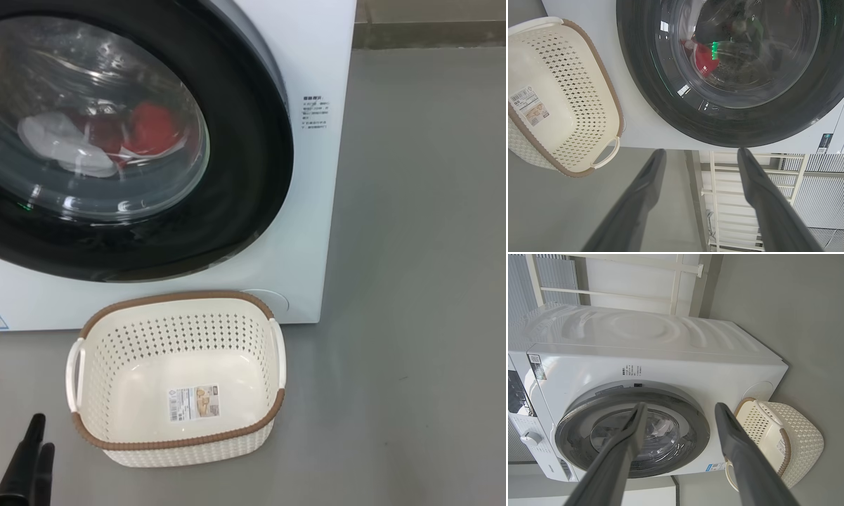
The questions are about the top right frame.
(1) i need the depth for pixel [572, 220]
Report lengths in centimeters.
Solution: approx. 52.9 centimeters
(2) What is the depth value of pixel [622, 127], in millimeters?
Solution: approx. 514 millimeters
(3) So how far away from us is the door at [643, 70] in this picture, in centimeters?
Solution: approx. 40.6 centimeters
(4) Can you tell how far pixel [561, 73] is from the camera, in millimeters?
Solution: approx. 463 millimeters
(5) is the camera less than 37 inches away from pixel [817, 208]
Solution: no
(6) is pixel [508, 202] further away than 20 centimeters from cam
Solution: yes
